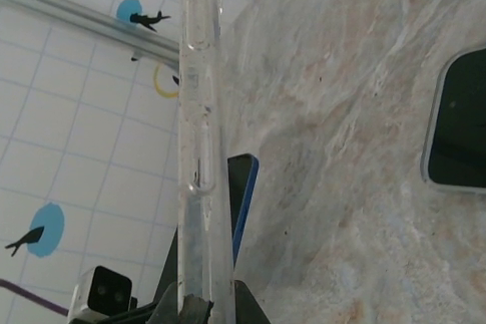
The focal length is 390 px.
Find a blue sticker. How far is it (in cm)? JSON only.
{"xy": [50, 217], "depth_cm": 61.8}
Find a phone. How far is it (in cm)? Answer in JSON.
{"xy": [471, 138], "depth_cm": 18.3}
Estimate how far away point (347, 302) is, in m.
0.245
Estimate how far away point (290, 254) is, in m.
0.317
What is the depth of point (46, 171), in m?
0.633
